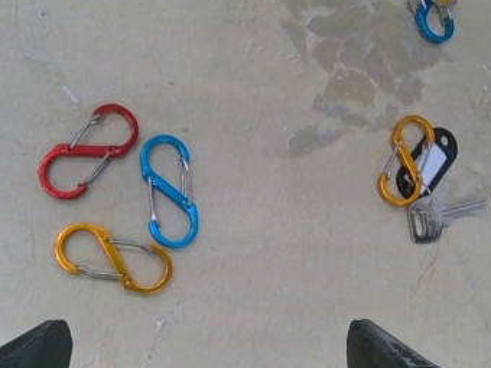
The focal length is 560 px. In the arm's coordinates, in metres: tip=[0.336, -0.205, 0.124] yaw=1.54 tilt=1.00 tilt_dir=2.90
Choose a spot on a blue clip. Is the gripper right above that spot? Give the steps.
Blue clip: at (435, 29)
Spot straight below the gripper: (140, 326)
Gap right in the picture ~ 0.160 m
Gap up in the picture ~ 0.166 m
Picture right, in the arm's axes = (cos(yaw), sin(yaw)) = (cos(1.54), sin(1.54)) = (0.031, 1.000)
Picture up, in the arm's axes = (-sin(yaw), cos(yaw)) = (-1.000, 0.031)
Move = gap right * picture right + gap up * picture up = 0.160 * (0.031, 1.000) + 0.166 * (-1.000, 0.031) = (-0.161, 0.165) m
New position = tip + move = (0.336, -0.205) + (-0.161, 0.165) = (0.175, -0.040) m
Distance to move = sqrt((-0.161)**2 + 0.165**2) = 0.231 m
Lined up (within 0.02 m)? 0.231 >= 0.02, so no
